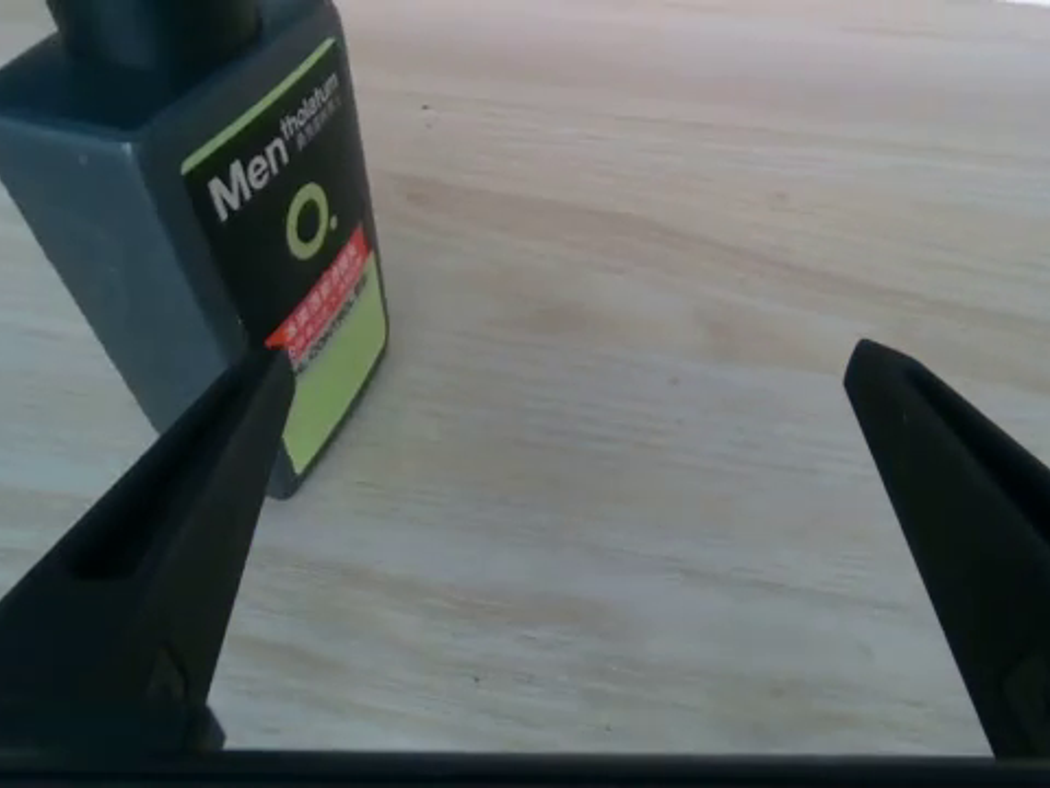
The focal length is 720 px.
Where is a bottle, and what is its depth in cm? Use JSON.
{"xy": [167, 123], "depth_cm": 10.3}
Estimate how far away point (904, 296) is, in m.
0.232
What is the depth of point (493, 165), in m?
0.268
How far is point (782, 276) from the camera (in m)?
0.236
